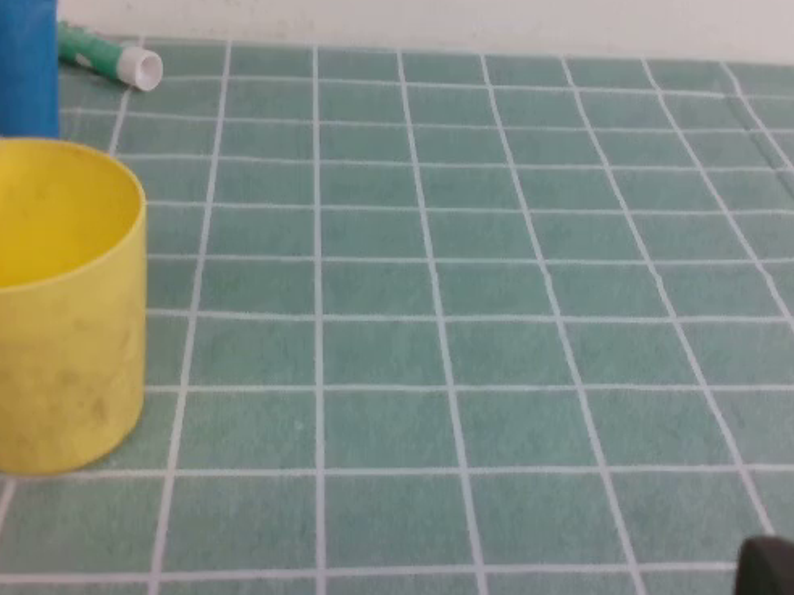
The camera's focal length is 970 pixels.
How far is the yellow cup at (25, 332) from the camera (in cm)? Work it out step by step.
Physical size ≈ 10.5 cm
Opposite edges: (25, 139), (25, 473)
Size in the image = 473 − 139 = 334 px
Distance from the camera = focal length × physical size ÷ size in the image = 970 × 10.5 ÷ 334 = 30.5 cm
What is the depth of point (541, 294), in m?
0.42
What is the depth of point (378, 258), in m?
0.42
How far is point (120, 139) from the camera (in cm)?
48.4
